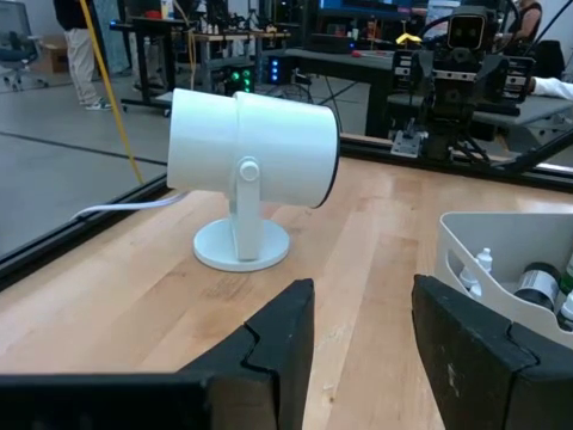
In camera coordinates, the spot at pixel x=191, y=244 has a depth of 42.4 cm.
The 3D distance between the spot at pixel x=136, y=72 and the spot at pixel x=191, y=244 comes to 420.2 cm.
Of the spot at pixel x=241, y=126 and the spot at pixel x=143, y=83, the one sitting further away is the spot at pixel x=143, y=83.
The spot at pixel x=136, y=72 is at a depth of 409.4 cm.
